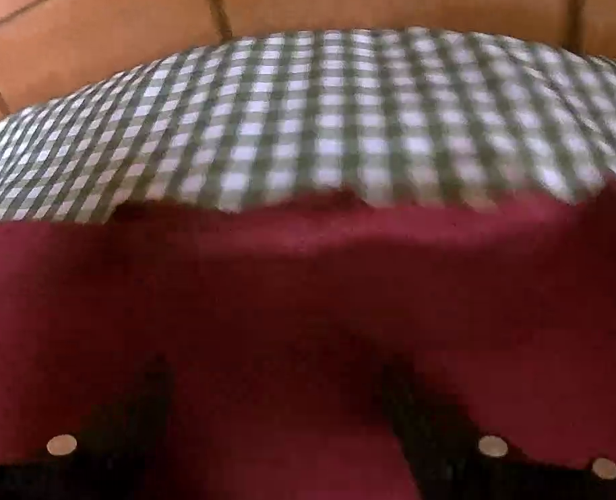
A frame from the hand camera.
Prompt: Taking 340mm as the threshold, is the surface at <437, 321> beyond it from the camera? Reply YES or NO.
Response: NO

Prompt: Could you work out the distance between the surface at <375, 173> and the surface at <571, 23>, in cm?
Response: About 34.6cm, straight-line.

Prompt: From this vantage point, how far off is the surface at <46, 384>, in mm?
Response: I'd say 149mm.

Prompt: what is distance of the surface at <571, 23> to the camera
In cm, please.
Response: 33.9cm or so.

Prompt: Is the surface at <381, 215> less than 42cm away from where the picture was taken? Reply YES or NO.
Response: YES

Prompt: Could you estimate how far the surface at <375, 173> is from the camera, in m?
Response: I'd estimate 0.232m.

